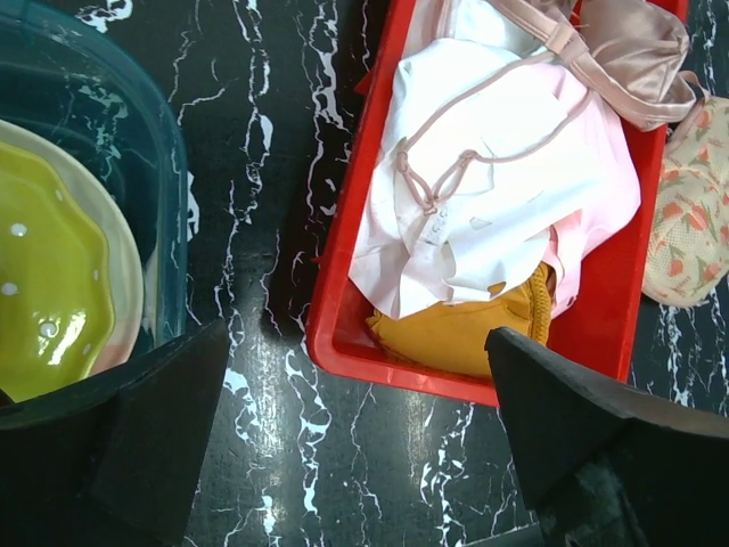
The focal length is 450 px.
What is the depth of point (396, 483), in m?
0.380
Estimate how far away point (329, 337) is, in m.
0.275
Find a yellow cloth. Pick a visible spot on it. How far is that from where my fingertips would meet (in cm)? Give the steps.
Where the fingertips would meet: pixel (360, 335), depth ≈ 14.9 cm
Yellow cloth: pixel (444, 336), depth ≈ 37.1 cm
Forward = object depth − fingertip depth = 37.1 − 14.9 = 22.2 cm
Right of the fingertips ≈ 6.8 cm
Down from the fingertips ≈ 3.0 cm
Straight-line distance = √(forward² + right² + down²) = √(22.2² + 6.8² + 3.0²) = 23.4 cm
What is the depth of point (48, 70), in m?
0.275
